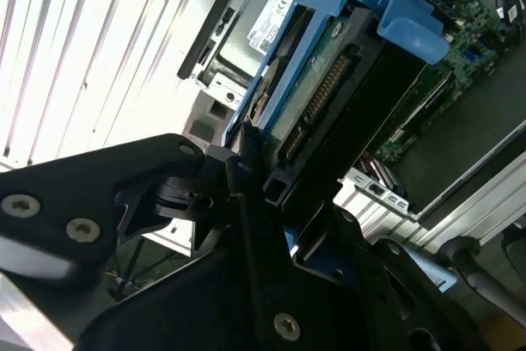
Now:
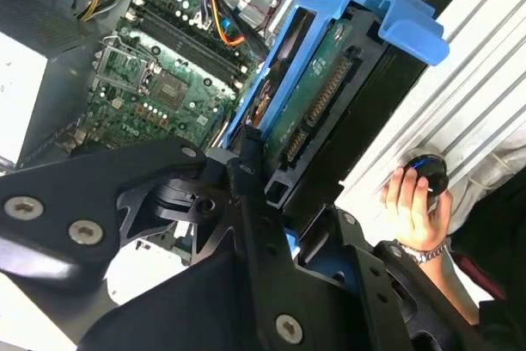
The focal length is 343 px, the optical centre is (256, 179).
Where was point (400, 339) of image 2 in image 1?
on the gripper
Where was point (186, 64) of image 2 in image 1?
hidden
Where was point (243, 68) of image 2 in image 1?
[461, 21]
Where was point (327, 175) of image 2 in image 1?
moved
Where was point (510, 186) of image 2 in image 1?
out of view
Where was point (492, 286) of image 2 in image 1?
out of view
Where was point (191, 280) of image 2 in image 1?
on the gripper
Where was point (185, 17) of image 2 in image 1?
out of view
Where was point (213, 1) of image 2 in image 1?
out of view
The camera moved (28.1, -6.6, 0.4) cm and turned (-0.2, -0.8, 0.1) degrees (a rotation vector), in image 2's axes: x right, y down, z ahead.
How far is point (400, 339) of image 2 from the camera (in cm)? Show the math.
Match in image 1: it moves with the camera, so can't triangulate
Depth ≈ 7.5 cm
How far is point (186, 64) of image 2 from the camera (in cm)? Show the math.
Match in image 1: hidden, so can't triangulate
Depth ≈ 43.4 cm
